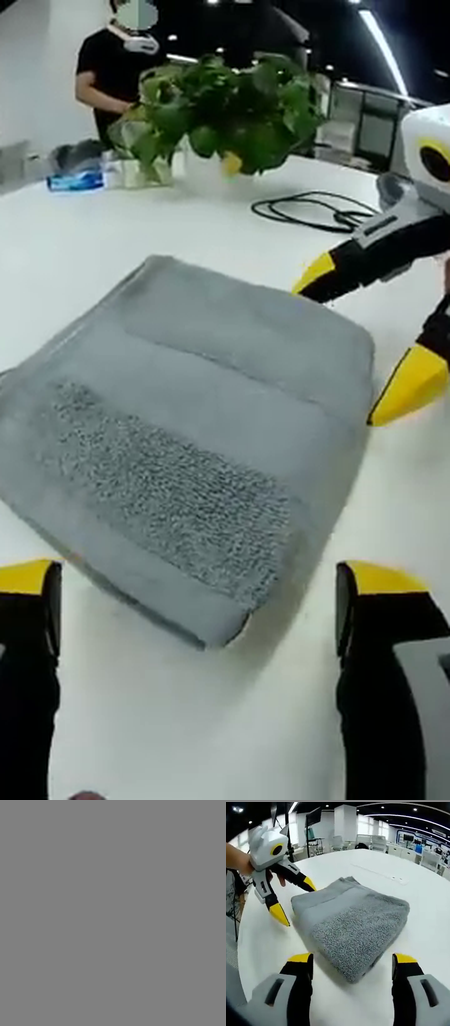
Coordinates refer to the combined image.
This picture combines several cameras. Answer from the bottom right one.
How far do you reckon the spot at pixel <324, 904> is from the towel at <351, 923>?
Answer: About 0.069 metres apart.
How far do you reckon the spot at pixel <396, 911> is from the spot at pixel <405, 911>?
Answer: About 0.019 metres apart.
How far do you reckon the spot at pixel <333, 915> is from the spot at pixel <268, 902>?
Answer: About 0.124 metres apart.
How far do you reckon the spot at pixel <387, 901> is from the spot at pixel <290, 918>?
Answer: About 0.215 metres apart.
